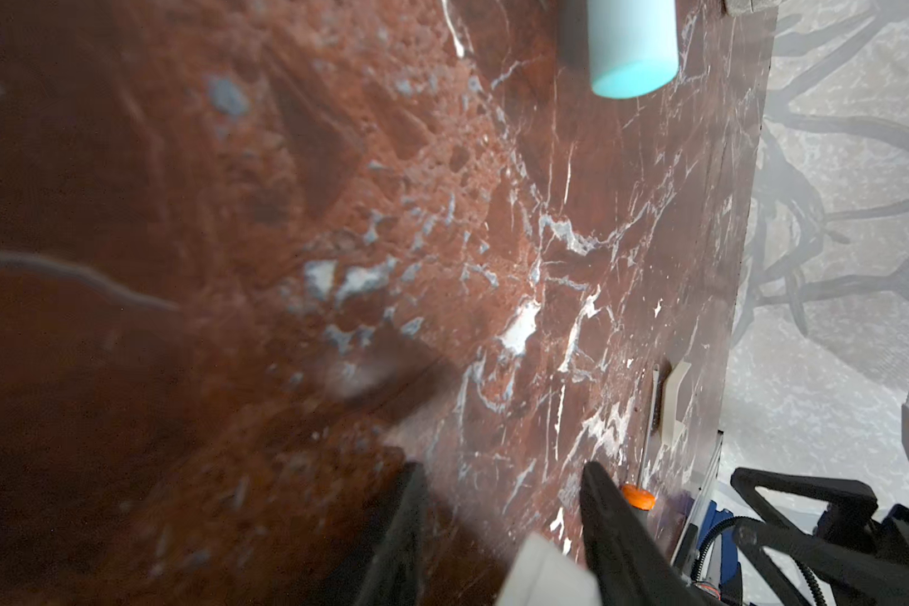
On the wrist cam picture, the remote located at (x=542, y=573) is away from where the fingers aim, vertically, by 0.7 centimeters down.
The horizontal offset in the image from the tool tip to the remote located at (x=542, y=573) is 1.0 centimeters to the right.
